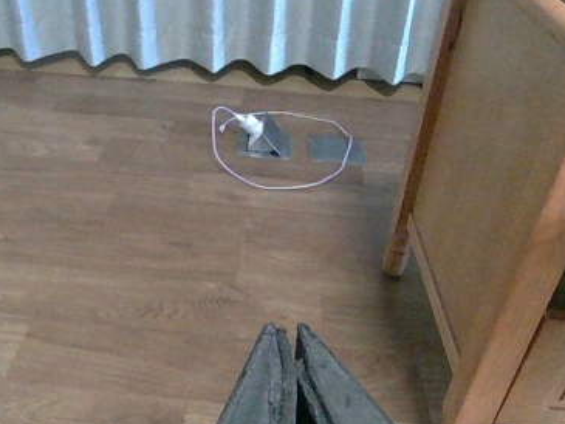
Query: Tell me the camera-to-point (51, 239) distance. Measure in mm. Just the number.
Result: 1019
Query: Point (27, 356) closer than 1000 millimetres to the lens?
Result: Yes.
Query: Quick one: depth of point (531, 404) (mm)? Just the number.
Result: 621
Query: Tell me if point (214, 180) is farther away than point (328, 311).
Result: Yes.
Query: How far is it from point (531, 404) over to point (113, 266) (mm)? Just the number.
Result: 632
